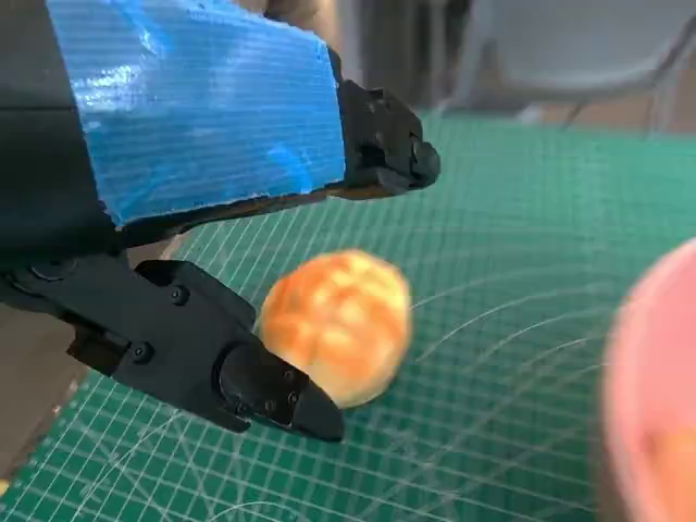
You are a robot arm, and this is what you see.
straight-line distance the point at [319, 288] to the point at [308, 448] (cm) = 7.6
the point at [230, 440] z-depth (cm) = 20.2
distance from the point at [440, 384] to the point at [406, 251] (cm) = 8.9
the point at [308, 448] distance to camera (cm) = 19.7
3D dist the point at [230, 440] to the point at [336, 266] (cm) = 9.7
depth reading for the point at [319, 288] (cm) = 18.9
depth at the point at [406, 251] (cm) = 26.9
farther one between the point at [343, 318] and the point at [440, 384] = point at [440, 384]
